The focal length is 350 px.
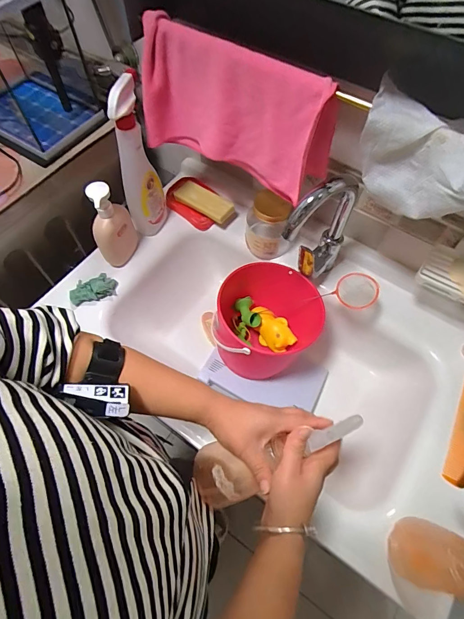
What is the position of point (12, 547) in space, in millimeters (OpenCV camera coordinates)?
(-121, 132, 196)

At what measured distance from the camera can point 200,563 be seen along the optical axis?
0.388 metres

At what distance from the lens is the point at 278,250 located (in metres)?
0.716

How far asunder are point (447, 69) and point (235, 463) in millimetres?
564

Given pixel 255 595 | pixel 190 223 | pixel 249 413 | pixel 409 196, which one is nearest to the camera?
pixel 255 595

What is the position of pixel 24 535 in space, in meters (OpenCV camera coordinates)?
(-0.119, 0.129, 0.202)

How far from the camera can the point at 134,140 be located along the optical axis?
588 millimetres

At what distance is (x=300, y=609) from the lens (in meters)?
1.115

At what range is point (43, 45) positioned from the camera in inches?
23.13

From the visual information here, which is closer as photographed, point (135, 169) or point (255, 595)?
point (255, 595)

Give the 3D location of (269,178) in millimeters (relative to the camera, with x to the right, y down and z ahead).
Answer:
(63, -219, 589)

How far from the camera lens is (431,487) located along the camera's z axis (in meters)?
0.536

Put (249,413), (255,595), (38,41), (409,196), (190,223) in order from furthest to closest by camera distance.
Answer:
(190,223) → (38,41) → (409,196) → (249,413) → (255,595)

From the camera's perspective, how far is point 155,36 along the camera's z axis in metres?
0.515

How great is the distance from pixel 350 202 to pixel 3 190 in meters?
0.605

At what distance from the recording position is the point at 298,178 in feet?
1.795

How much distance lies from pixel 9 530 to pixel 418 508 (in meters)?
0.541

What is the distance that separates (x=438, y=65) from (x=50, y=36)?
57.2cm

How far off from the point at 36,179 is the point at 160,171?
1.212 feet

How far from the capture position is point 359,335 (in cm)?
74.6

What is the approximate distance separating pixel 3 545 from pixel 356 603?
1267 millimetres

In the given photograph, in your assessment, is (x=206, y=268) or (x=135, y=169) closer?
(x=135, y=169)

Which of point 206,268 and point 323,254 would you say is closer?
point 323,254
